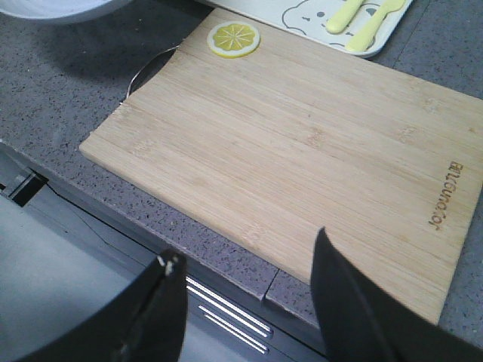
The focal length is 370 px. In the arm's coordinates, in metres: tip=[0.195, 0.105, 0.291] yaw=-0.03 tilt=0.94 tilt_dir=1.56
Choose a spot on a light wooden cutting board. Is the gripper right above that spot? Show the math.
Light wooden cutting board: pixel (289, 139)
Where the gripper would land: (256, 353)
Gap right in the picture ≈ 0.039 m
Gap up in the picture ≈ 0.177 m
Picture right, in the arm's axes = (cos(yaw), sin(yaw)) = (cos(-0.03), sin(-0.03)) = (1.000, -0.030)
Picture up, in the arm's axes = (-sin(yaw), cos(yaw)) = (0.030, 1.000)
Move = gap right · picture right + gap up · picture up = 0.039 · (1.000, -0.030) + 0.177 · (0.030, 1.000) = (0.044, 0.176) m
Target = tip + move = (0.195, 0.105) + (0.044, 0.176) = (0.239, 0.281) m
Distance to move = √(0.044² + 0.176²) = 0.181 m
Lined up (within 0.02 m)? 0.181 ≥ 0.02, so no
